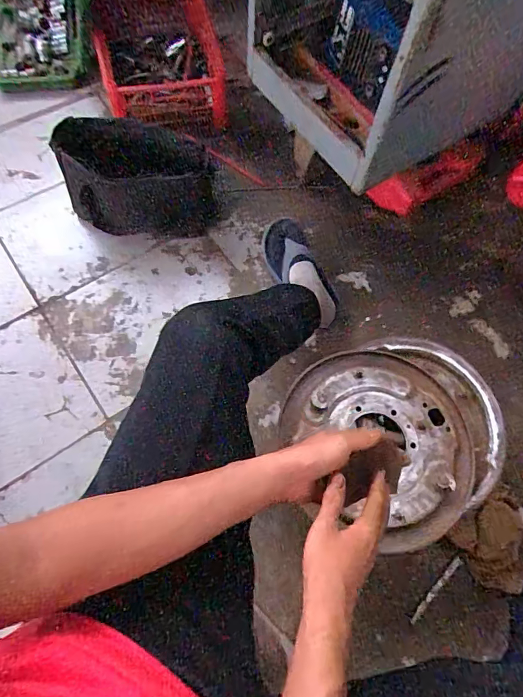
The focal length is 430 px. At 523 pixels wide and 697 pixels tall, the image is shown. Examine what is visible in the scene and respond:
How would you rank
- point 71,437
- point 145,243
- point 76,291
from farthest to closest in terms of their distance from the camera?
point 145,243 > point 76,291 > point 71,437

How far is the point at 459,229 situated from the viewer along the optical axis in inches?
41.09

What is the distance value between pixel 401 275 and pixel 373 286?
0.243ft

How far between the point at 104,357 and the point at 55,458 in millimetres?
213

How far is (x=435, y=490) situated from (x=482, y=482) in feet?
0.30

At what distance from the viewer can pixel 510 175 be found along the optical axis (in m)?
1.05

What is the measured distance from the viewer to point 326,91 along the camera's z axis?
36.29 inches

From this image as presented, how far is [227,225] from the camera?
1.05 m

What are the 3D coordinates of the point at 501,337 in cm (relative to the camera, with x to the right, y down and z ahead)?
(55.8, -2.5, 101.1)

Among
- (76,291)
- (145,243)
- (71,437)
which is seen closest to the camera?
(71,437)

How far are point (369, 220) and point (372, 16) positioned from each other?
39.3 cm

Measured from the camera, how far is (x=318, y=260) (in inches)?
41.95

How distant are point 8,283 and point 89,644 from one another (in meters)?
0.78

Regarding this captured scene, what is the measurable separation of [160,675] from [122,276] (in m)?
0.78

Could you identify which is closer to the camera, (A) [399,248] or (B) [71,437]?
(B) [71,437]

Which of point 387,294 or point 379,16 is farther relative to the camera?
point 387,294

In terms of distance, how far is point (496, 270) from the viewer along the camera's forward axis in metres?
1.04

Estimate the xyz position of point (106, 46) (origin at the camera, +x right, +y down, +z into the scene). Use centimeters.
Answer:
(-41.0, -79.6, 114.6)

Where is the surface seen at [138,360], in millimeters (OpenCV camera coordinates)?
(-253, 24, 891)

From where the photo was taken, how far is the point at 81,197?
0.98 metres

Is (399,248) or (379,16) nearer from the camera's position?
(379,16)

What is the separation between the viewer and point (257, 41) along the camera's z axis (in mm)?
932

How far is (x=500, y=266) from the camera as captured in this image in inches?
40.93
